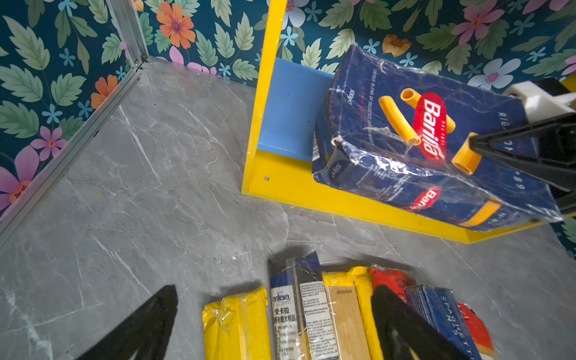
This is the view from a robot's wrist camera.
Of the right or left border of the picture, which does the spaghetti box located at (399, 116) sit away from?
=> Left.
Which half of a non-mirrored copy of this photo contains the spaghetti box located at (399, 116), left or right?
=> Right.
